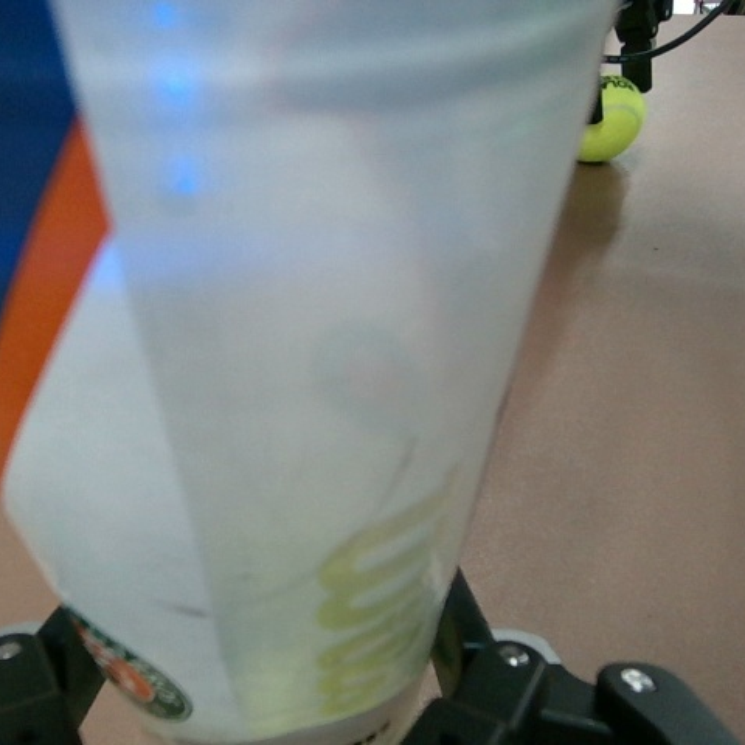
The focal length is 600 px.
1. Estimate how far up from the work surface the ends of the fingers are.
49 millimeters.
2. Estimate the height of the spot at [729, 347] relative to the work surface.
0 millimeters.
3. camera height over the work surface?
203 millimeters.
